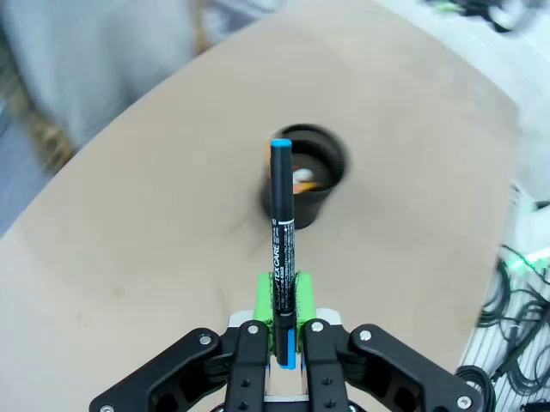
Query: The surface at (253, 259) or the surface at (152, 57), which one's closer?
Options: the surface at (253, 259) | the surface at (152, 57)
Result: the surface at (253, 259)
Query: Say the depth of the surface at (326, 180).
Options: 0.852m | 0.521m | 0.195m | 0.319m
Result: 0.319m
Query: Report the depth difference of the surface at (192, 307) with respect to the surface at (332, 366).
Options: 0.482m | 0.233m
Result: 0.233m
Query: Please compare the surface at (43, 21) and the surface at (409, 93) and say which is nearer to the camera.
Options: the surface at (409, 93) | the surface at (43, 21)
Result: the surface at (43, 21)
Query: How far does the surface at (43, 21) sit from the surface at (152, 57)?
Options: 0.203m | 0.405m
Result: 0.203m
